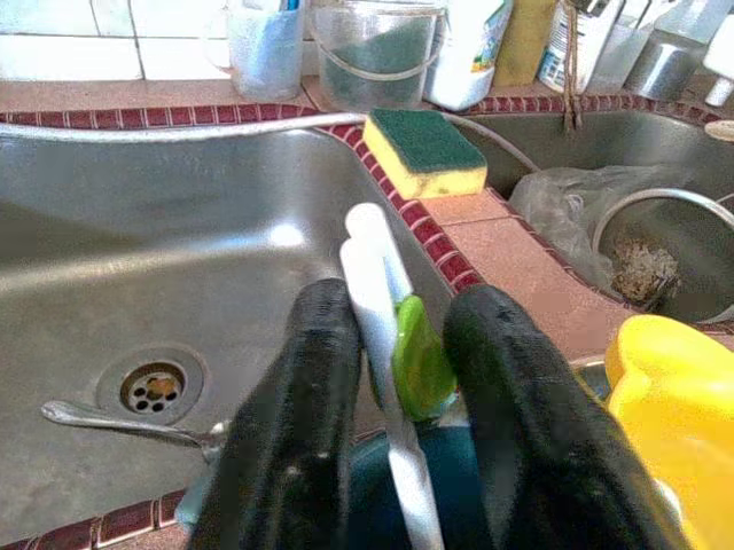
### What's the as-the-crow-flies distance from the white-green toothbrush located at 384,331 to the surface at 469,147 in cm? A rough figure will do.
31

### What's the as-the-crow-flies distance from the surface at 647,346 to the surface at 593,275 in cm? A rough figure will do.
36

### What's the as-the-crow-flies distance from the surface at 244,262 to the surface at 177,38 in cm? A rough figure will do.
22

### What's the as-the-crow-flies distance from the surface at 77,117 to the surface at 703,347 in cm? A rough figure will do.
45

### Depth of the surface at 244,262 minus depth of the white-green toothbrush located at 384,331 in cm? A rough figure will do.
41

